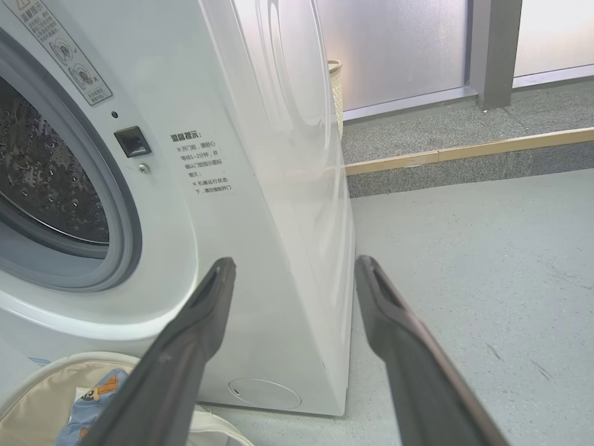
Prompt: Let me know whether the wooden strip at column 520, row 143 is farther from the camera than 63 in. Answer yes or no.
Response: no

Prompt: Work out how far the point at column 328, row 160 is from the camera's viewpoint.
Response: 18.2 in

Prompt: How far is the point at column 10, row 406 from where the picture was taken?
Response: 15.2 in

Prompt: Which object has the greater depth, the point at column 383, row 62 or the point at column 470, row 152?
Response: the point at column 383, row 62

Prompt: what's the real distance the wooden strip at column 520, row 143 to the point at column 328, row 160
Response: 22.4 in

